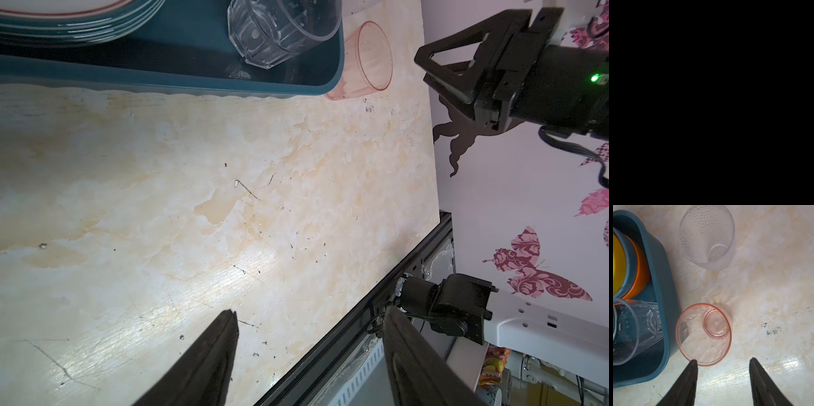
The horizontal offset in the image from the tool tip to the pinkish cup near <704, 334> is 3 cm left.
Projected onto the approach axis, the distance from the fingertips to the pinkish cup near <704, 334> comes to 11 cm.
